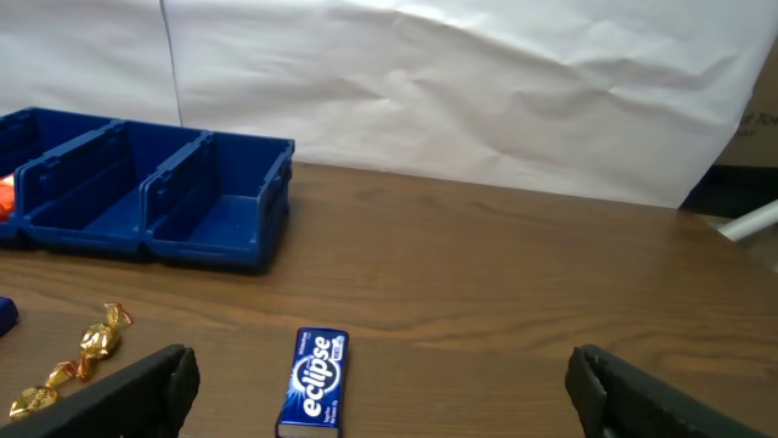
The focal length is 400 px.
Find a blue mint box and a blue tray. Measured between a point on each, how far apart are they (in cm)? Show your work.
Blue mint box: pixel (311, 413), depth ≈ 23.4 cm
Blue tray: pixel (141, 187), depth ≈ 33.0 cm
Difference in the image plane ≈ 21.4 cm
Depth difference = 33.0 - 23.4 = 9.6 cm
Total distance = √(difference in the image plane² + depth difference²) = √(21.4² + 9.6²) = 23.5 cm
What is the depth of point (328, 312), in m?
0.346
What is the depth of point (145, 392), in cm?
7.3
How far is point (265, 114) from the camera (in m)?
0.554
